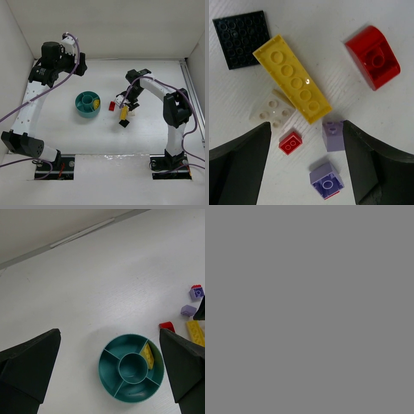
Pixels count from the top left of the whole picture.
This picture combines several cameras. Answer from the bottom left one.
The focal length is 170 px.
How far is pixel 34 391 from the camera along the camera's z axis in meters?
0.106

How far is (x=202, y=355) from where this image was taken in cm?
8.0

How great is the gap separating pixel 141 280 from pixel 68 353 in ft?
1.000

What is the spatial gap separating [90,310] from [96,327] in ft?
0.175

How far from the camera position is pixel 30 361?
10.2 centimetres

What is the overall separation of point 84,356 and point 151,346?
18.5 centimetres

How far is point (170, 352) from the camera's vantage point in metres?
0.118

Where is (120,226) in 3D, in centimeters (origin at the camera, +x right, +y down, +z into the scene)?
(6.0, -28.6, 56.1)

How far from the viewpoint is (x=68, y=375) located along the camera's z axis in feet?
1.473

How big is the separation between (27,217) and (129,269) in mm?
305

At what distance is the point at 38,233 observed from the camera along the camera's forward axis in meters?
0.492

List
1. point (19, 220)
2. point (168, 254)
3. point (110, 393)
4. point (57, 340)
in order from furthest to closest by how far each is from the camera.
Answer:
point (168, 254) → point (19, 220) → point (110, 393) → point (57, 340)

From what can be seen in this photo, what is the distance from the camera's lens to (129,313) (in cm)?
48.8

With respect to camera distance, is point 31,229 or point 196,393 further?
point 31,229

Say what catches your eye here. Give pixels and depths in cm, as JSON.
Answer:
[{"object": "dish", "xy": [100, 369], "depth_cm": 38.8}, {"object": "yellow brick", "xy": [148, 354], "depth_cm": 39.8}]

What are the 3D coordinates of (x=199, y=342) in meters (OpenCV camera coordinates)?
(0.277, 0.088, 0.453)

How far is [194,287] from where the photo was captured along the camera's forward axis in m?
0.488

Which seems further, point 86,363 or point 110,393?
point 86,363
